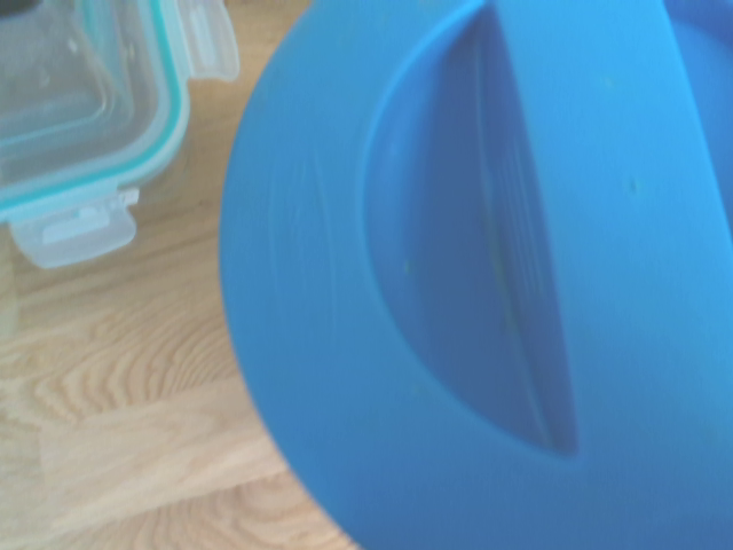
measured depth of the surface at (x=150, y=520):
332 millimeters
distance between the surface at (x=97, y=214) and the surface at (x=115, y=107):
48 millimeters
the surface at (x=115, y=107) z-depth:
307 millimeters
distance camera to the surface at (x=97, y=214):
302 millimeters
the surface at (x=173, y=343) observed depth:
352 millimeters
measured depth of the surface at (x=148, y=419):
343 millimeters
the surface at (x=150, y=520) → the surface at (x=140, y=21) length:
231 millimeters
